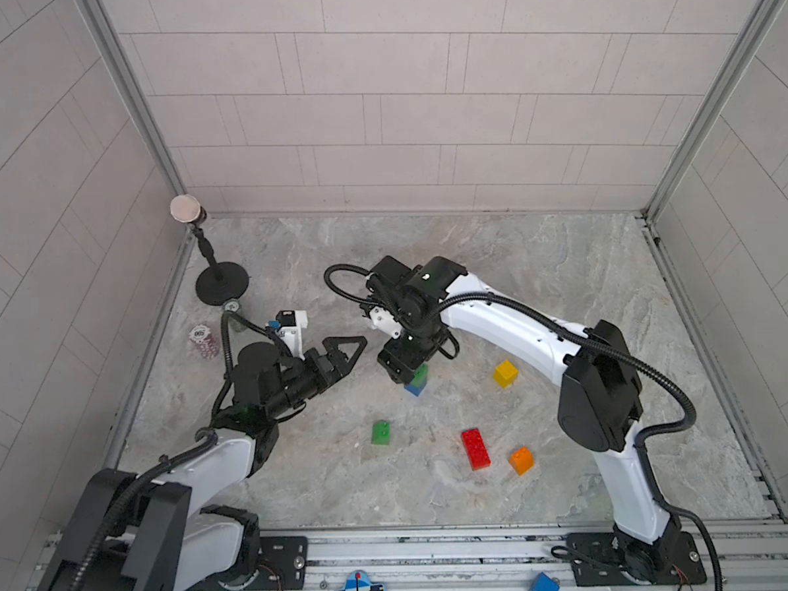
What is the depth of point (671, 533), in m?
0.65
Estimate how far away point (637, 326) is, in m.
1.01
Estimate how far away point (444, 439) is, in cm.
85.9
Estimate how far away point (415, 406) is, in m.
0.90
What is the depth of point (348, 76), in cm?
97.0
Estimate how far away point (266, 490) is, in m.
0.80
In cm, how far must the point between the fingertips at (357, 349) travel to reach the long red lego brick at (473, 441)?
25.8
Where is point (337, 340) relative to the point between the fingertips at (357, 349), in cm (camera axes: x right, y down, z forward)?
-2.3, -2.9, -7.5
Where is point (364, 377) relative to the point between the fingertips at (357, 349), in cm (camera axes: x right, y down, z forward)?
0.4, 7.4, 10.4
